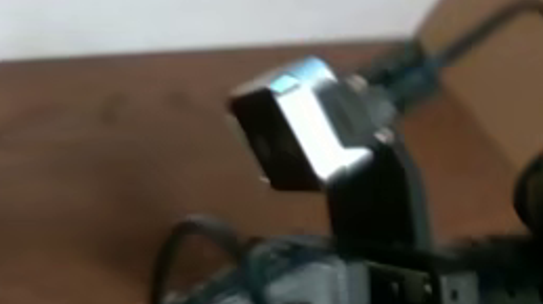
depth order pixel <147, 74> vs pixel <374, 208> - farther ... pixel <147, 74>
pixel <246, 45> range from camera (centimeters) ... 90
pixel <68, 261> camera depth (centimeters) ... 58
